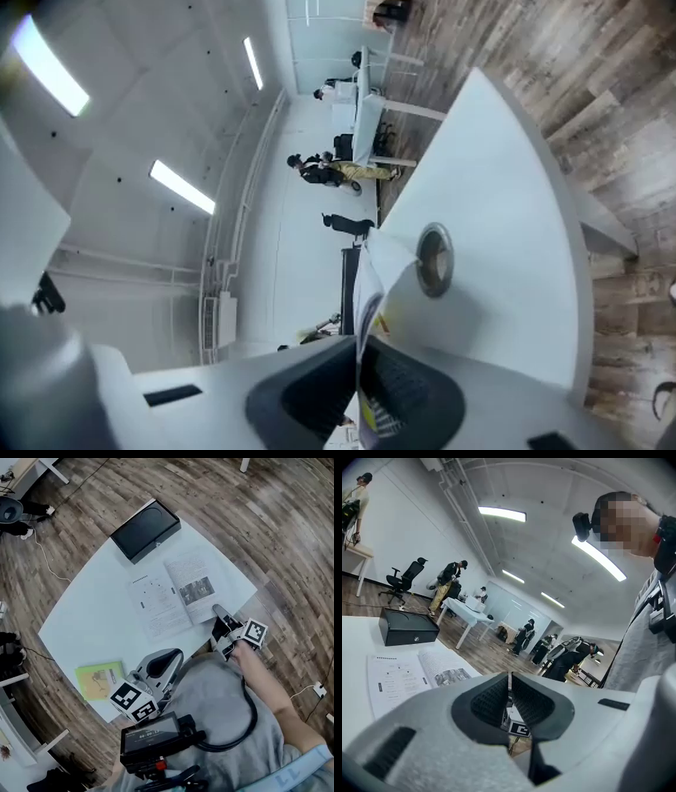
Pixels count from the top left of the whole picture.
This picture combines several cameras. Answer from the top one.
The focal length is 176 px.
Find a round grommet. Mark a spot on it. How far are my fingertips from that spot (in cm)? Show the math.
Where the fingertips would meet: pixel (349, 331), depth ≈ 10.7 cm
Round grommet: pixel (434, 259), depth ≈ 15.4 cm
Forward = object depth - fingertip depth = 15.4 - 10.7 = 4.7 cm
Right of the fingertips ≈ 7.4 cm
Down from the fingertips ≈ -4.4 cm
Straight-line distance = sqrt(forward^2 + right^2 + down^2) = sqrt(4.7^2 + 7.4^2 + (-4.4)^2) = 9.8 cm
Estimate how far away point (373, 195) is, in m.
3.862
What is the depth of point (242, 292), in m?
3.181
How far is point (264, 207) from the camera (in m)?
3.590
